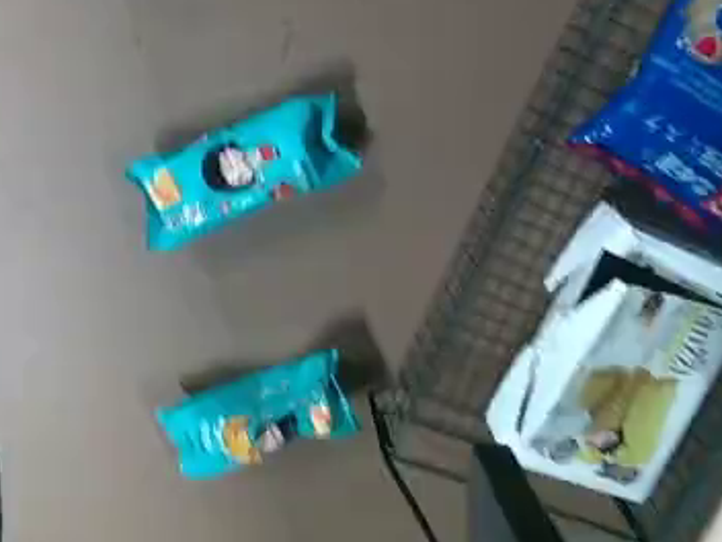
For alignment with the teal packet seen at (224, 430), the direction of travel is left.
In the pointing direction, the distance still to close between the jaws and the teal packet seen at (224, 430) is 306 mm.
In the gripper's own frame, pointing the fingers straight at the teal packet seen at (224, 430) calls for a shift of 28 mm left and 137 mm down.
